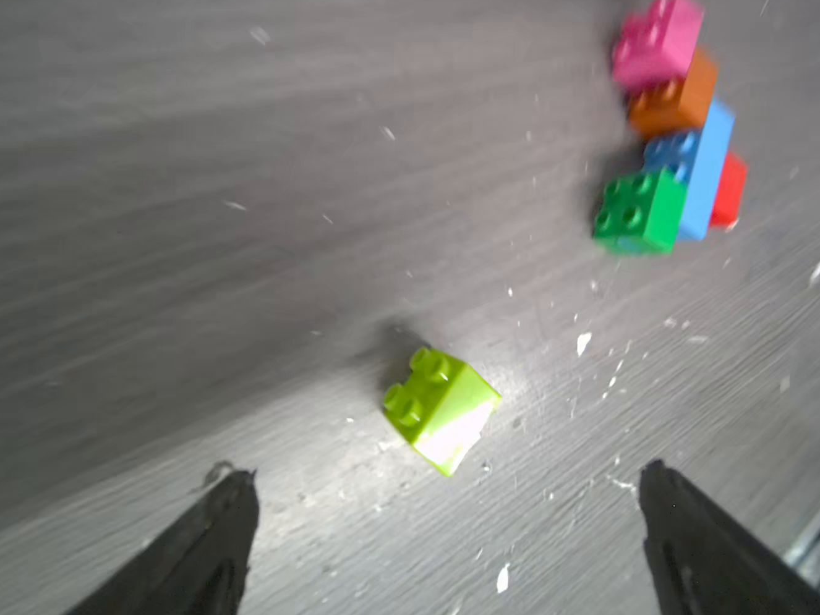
<question>Which side edge of the frame is the blue brick near (691, 154) farthest from: left or right?
(a) left
(b) right</question>
<answer>a</answer>
<question>Moving the blue brick near (691, 154) which way, right or left, would make it less off-centre in the picture?
(a) right
(b) left</question>
<answer>b</answer>
